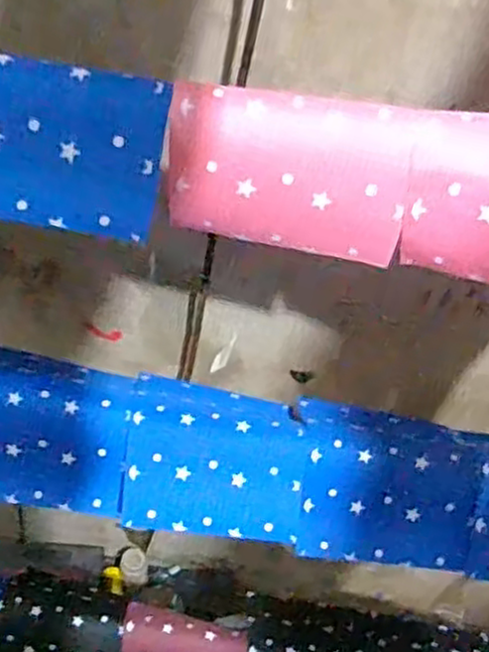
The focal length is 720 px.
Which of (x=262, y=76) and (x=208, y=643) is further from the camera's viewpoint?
(x=208, y=643)

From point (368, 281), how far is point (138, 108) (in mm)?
368

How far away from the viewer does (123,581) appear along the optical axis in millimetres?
1110

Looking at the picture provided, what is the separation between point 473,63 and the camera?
59.6 centimetres

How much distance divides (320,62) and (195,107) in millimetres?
183

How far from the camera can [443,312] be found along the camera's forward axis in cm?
76.7

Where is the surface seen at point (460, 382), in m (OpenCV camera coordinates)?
(0.246, 0.070, 0.840)

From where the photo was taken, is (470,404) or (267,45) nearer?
(267,45)

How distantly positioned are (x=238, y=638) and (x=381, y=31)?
0.595 meters

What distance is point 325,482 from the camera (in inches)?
23.85

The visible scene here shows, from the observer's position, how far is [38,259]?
0.769 metres

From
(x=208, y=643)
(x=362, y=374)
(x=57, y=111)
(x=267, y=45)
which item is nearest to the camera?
(x=57, y=111)

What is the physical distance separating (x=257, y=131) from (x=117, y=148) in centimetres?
8.5

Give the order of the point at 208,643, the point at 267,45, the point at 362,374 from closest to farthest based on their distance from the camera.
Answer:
the point at 267,45
the point at 208,643
the point at 362,374

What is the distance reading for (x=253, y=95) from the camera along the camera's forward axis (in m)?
0.461

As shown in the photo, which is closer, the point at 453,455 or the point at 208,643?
the point at 453,455

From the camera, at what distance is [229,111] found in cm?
45.8

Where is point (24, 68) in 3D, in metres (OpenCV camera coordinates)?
(-0.134, -0.150, 0.456)

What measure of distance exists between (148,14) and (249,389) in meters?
0.414

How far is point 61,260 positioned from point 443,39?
0.409 meters

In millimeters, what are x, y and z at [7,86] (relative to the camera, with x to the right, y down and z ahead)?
(-145, -141, 455)

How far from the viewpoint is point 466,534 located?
23.69 inches

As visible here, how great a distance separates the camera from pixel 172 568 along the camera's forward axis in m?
1.138
